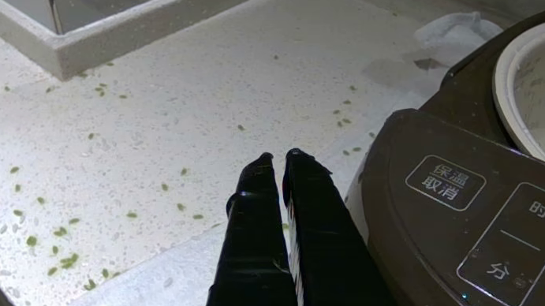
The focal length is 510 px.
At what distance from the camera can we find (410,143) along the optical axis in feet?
0.614

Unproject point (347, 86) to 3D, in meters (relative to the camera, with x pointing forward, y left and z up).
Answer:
(0.571, -0.080, 0.071)

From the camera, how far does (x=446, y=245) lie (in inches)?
6.03

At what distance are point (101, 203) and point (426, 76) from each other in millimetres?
379

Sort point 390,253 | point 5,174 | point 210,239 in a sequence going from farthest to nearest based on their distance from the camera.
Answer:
1. point 5,174
2. point 210,239
3. point 390,253

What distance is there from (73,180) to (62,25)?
0.631 ft

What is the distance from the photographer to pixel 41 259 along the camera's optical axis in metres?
0.368

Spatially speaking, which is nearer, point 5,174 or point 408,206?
point 408,206

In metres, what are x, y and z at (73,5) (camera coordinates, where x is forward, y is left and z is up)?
(0.532, 0.208, 0.152)

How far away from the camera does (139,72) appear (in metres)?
0.569

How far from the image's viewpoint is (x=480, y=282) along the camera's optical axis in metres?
0.143

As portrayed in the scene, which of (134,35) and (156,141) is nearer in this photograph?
(156,141)

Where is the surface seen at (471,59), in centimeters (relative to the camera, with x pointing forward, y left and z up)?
(31.2, -11.7, 5.4)

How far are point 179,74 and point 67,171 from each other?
0.181m

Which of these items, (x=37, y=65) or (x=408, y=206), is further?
(x=37, y=65)

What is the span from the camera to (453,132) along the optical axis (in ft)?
0.620

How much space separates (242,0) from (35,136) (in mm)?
355

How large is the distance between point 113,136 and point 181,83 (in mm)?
107

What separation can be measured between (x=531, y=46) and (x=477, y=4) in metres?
0.384

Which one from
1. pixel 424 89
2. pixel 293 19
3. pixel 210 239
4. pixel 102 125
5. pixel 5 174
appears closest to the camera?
pixel 210 239

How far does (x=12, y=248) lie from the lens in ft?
1.229

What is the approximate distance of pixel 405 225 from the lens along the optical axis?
0.526 feet

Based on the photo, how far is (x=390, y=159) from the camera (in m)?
0.182
